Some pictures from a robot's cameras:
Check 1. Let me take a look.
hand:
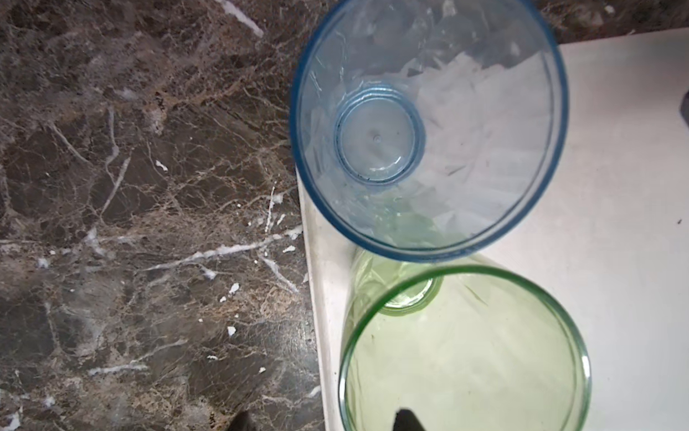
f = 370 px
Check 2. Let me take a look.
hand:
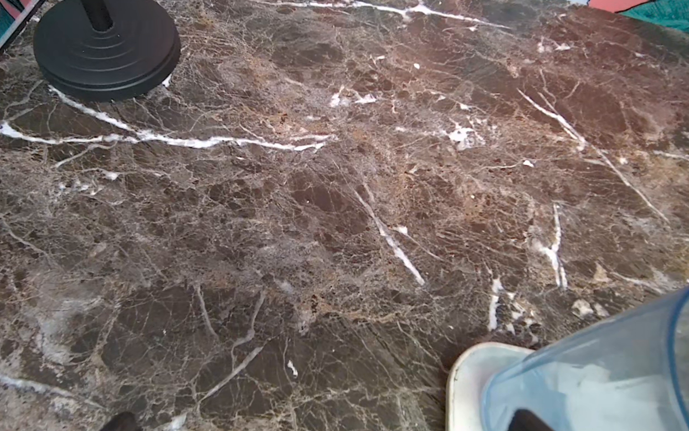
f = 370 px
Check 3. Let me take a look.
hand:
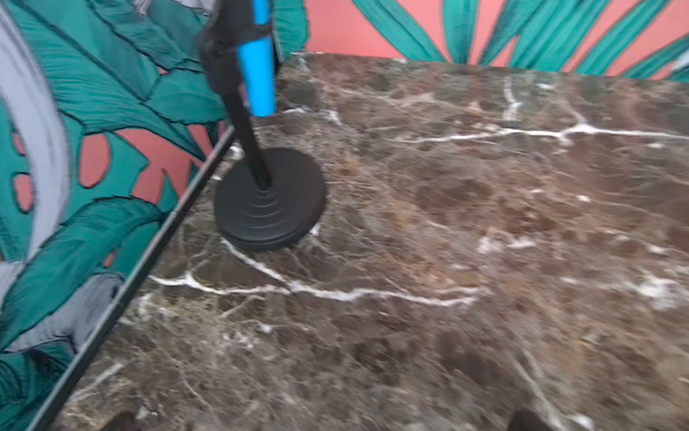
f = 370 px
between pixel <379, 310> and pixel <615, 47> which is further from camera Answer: Pixel <615, 47>.
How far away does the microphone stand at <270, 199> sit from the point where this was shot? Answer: 14 inches.
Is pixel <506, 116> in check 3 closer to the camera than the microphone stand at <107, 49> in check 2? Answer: No.
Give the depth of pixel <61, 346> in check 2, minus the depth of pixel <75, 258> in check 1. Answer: -2 inches.
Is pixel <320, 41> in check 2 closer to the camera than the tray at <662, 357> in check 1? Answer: No.
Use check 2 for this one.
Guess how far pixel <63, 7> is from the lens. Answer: 12 inches.
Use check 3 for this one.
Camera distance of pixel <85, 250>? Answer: 13 inches.
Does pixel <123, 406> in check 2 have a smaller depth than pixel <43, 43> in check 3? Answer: Yes.
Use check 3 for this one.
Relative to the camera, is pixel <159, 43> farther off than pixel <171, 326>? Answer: Yes.
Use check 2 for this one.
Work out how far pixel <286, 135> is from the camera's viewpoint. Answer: 12 inches.
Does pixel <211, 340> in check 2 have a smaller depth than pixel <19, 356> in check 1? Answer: Yes.
